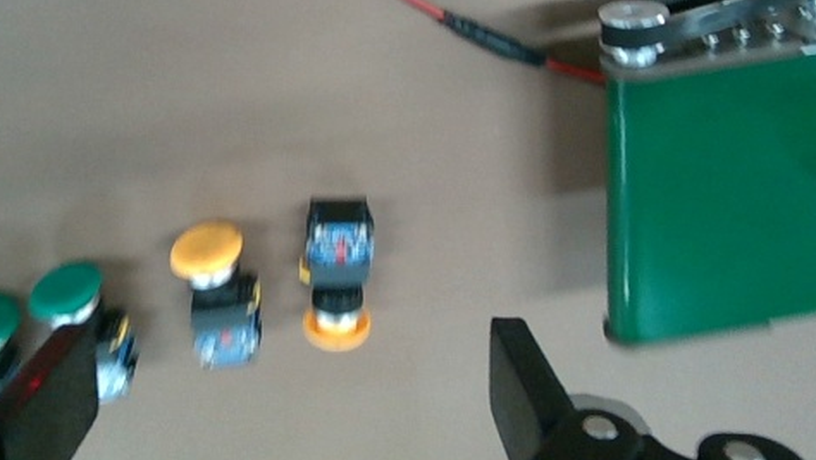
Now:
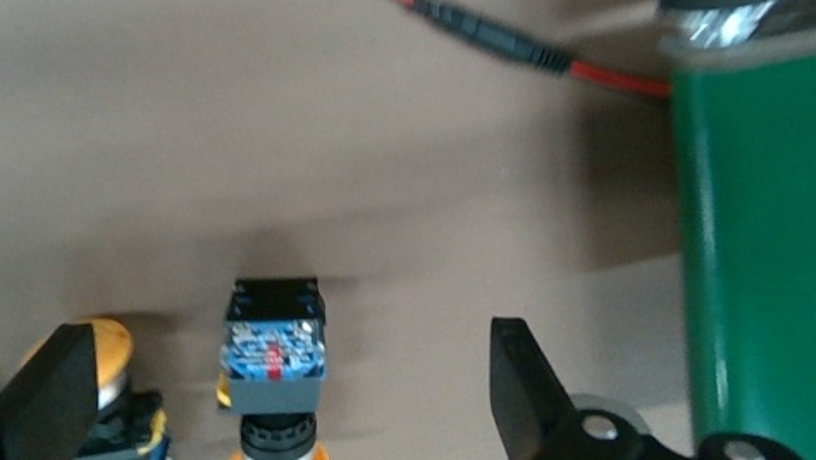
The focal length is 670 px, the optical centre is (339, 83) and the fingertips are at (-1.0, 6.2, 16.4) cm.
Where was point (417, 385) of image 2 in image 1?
[431, 271]
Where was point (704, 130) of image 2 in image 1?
[624, 119]
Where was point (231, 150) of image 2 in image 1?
[313, 112]
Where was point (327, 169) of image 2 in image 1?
[378, 125]
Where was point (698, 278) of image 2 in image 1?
[615, 213]
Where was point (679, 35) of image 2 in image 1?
[611, 58]
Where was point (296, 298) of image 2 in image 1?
[355, 211]
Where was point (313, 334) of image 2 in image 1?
[366, 235]
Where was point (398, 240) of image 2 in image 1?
[422, 174]
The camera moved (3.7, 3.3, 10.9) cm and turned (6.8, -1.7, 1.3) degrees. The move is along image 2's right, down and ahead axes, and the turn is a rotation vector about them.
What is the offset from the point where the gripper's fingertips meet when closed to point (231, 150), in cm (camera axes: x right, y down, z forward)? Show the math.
In image 1: (313, 112)
Lens distortion: small
With the camera's turn undone = (313, 112) rotated by (-6.8, 1.7, -1.3) degrees = (334, 193)
Shift in x = 334 - 231 = 103 px
Pixels from centre = 334 - 339 = -5 px
Depth = (focal length * move right - pixels from centre * move ahead) / shift = (670 * 3.7 - (-5) * 10.9) / 103 = (2479 - (-54.5)) / 103 = 2533.5 / 103 = 24.6 cm
Right of the camera = (x - centre x) * depth / focal length = (231 - 339) * 24.6 / 670 = -4.0 cm
Down from the camera = (y - centre y) * depth / focal length = (150 - 83) * 24.6 / 670 = 2.5 cm
From the fingertips = (right, down, depth) - fingertips = (-4.0, 2.5, 24.6) - (-1.0, 6.2, 16.4) = (-3.0, -3.7, 8.2) cm
Would the fingertips close on that exact spot? no
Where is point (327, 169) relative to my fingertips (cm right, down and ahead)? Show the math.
In image 1: (378, 125)
Lens distortion: small
With the camera's turn undone = (378, 125) rotated by (-6.8, 1.7, -1.3) degrees = (401, 205)
Shift in x = 401 - 327 = 74 px
Pixels from centre = 401 - 339 = 62 px
Depth = (focal length * move right - pixels from centre * move ahead) / shift = (670 * 3.7 - 62 * 10.9) / 74 = (2479 - 675.8) / 74 = 1803.2 / 74 = 24.4 cm
Right of the camera = (x - centre x) * depth / focal length = (327 - 339) * 24.4 / 670 = -0.4 cm
Down from the camera = (y - centre y) * depth / focal length = (169 - 83) * 24.4 / 670 = 3.1 cm
From the fingertips = (right, down, depth) - fingertips = (-0.4, 3.1, 24.4) - (-1.0, 6.2, 16.4) = (0.6, -3.1, 8.0) cm
Would the fingertips close on that exact spot? no
